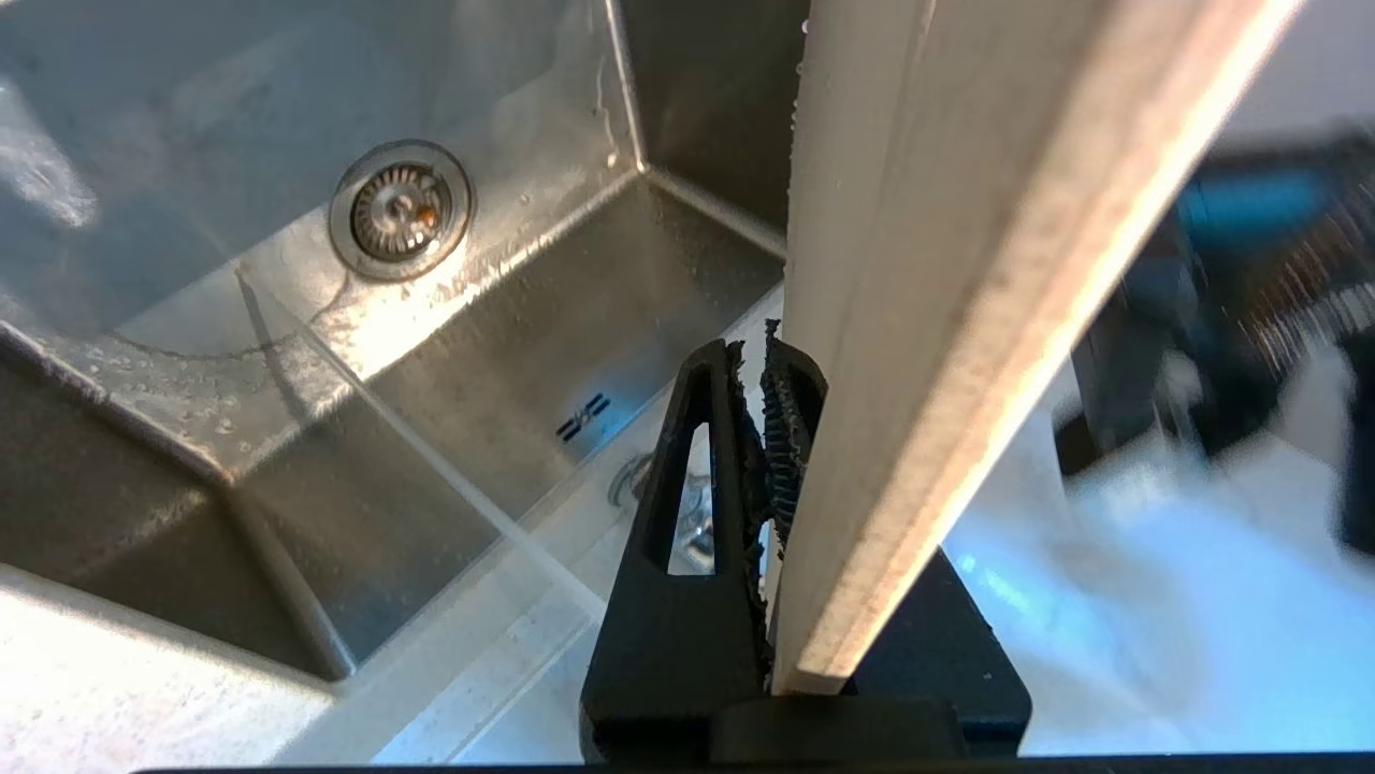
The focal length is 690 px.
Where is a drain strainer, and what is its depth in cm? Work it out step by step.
Pixel: (403, 197)
Opposite edges: (342, 258), (457, 162)
Span in the image = sqrt((457 - 342)^2 + (258 - 162)^2) = 150 px
Physical span ≈ 11.7 cm
Depth = focal length * physical span / span in the image = 690 * 11.7 / 150 = 53.8 cm
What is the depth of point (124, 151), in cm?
38.4
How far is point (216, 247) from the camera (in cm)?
44.8
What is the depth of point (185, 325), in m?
0.458
